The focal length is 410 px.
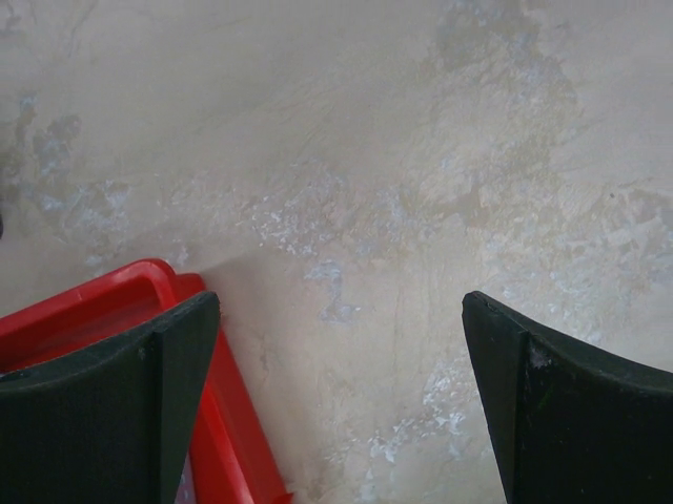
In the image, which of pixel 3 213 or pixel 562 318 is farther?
pixel 3 213

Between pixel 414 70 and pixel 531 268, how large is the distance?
0.607ft

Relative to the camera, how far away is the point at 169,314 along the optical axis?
120 millimetres

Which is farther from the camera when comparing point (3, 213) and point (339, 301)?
point (3, 213)

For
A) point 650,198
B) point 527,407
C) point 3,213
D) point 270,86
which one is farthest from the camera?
point 3,213

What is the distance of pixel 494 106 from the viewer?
324 millimetres

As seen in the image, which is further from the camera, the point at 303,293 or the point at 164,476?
the point at 303,293

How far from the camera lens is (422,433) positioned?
353 mm

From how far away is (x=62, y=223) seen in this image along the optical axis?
40.1 centimetres

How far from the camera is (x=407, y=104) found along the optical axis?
1.103 ft

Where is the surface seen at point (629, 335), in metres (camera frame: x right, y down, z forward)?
(0.223, 0.061, 0.318)

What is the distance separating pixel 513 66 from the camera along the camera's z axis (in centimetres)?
32.0

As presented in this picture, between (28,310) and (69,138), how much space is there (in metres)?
0.174

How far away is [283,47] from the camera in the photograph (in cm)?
35.1

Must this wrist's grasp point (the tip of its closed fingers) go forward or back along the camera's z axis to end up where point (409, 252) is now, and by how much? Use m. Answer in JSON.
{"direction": "forward", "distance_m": 0.194}

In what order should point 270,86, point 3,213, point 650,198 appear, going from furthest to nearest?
point 3,213
point 270,86
point 650,198

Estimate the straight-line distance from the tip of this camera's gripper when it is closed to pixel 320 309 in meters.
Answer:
0.214

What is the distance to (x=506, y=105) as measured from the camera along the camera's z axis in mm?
323

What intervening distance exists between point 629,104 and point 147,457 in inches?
14.70

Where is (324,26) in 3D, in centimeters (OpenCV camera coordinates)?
(-1.6, -19.4, 34.4)

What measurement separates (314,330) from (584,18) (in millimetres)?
326

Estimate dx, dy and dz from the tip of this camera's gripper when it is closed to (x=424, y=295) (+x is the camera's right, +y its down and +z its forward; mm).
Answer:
(68, 16, 195)

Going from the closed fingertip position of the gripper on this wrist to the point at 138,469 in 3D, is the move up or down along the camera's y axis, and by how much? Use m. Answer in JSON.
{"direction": "down", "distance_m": 0.033}

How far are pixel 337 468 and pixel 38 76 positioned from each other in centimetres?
46.8

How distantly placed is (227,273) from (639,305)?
1.115 feet

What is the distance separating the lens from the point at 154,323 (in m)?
0.112

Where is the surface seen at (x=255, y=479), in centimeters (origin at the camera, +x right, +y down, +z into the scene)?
(-6.7, 16.7, 30.9)
